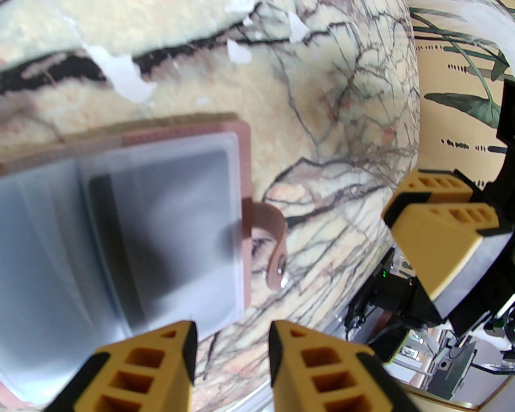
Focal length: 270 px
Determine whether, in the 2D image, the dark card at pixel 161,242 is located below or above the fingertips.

above

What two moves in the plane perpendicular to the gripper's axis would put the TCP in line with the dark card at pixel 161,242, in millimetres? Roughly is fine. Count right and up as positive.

-21, 25

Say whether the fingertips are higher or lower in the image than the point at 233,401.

higher

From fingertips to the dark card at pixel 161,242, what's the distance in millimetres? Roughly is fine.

37

